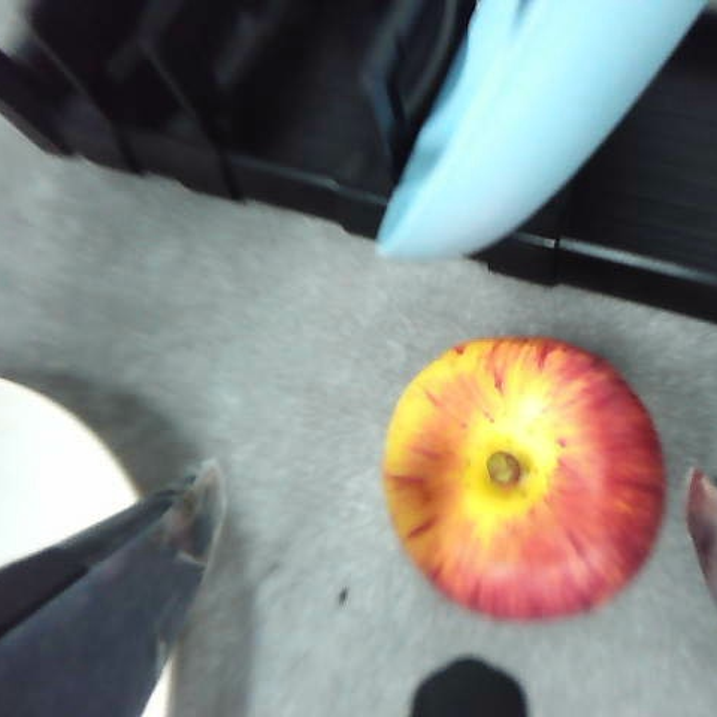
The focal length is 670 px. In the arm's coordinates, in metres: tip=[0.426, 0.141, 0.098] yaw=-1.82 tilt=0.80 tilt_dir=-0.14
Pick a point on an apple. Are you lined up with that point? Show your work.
Apple: pixel (525, 481)
Where the gripper would land if lowered vertically: (465, 504)
Gap right in the image ≈ 0.013 m
Gap up in the image ≈ 0.004 m
Image right, in the arm's axes = (cos(yaw), sin(yaw)) = (cos(-1.82), sin(-1.82)) = (-0.247, -0.969)
Image up, in the arm's axes = (-sin(yaw), cos(yaw)) = (0.969, -0.247)
Move = gap right × image right + gap up × image up = 0.013 × (-0.247, -0.969) + 0.004 × (0.969, -0.247) = (0.001, -0.014) m
New position = tip + move = (0.426, 0.141) + (0.001, -0.014) = (0.427, 0.127) m
Distance to move = √(0.001² + (-0.014)²) = 0.014 m
Lined up (within 0.02 m)? 0.014 < 0.02, so yes
